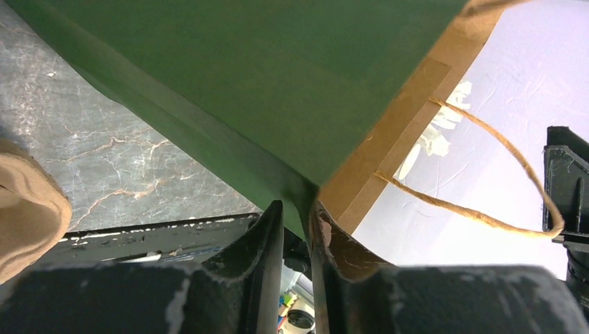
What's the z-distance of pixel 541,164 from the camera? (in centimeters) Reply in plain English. Relative to the camera, pixel 541,164 sits at a depth of 69.7cm.
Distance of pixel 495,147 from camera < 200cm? yes
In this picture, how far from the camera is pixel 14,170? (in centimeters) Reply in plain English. Relative to the camera, pixel 14,170 sits at a depth of 19.8cm.
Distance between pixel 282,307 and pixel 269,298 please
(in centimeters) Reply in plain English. Pixel 282,307 and pixel 269,298 sit about 96.2cm from each other.
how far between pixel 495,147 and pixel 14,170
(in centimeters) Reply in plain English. Measured in 3D, the distance from pixel 495,147 to pixel 14,170 is 87.4cm.
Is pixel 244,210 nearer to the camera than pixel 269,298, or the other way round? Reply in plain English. Of pixel 269,298 and pixel 244,210, nearest the camera position is pixel 269,298.
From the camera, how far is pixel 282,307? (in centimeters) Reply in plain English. The z-distance from the camera to pixel 282,307 is 94.1cm.
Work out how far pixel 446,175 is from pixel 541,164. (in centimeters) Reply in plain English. The estimated distance from pixel 541,164 to pixel 446,175 is 20.3cm.
